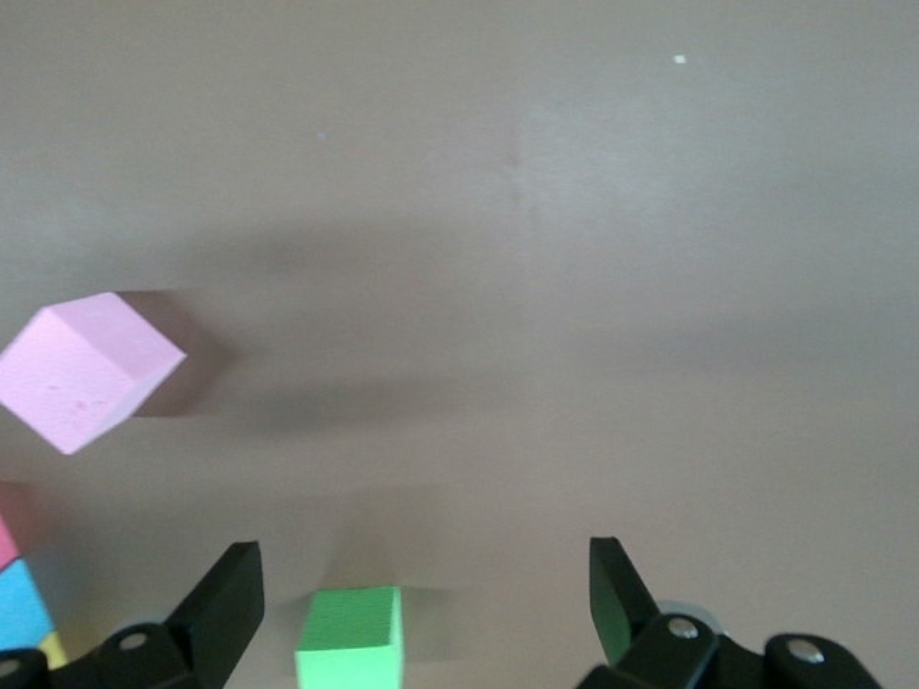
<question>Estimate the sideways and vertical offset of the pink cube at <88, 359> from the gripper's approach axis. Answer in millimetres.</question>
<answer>188 to the left, 38 up</answer>
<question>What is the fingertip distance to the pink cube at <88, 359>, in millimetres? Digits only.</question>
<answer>236</answer>
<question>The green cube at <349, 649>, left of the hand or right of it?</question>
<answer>left</answer>
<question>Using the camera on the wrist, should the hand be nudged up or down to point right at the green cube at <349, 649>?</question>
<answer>down</answer>
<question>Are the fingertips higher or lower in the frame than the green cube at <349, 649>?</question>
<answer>higher</answer>
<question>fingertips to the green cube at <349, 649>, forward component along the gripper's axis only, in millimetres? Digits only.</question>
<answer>167</answer>
